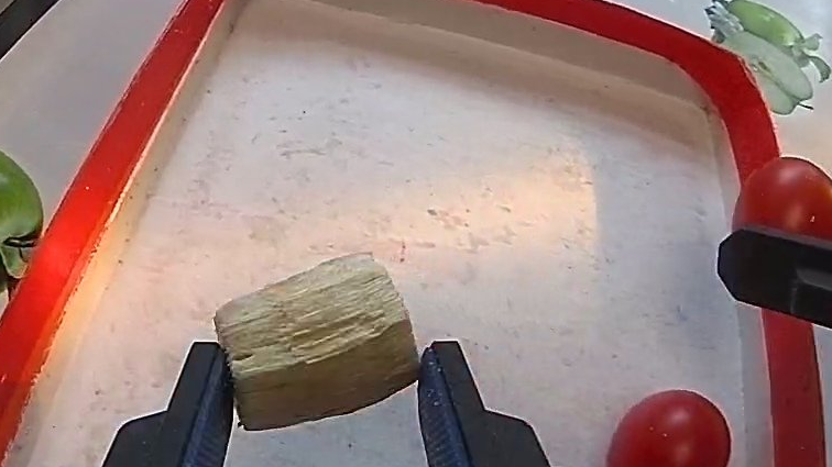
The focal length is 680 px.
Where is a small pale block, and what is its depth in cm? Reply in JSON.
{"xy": [323, 341], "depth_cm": 11.5}
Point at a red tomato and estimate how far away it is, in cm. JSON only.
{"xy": [671, 440], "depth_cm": 13.6}
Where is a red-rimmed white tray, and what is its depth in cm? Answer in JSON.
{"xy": [543, 153], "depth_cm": 22.2}
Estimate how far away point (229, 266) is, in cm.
18.6
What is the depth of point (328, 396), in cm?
11.5
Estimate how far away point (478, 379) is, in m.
0.171
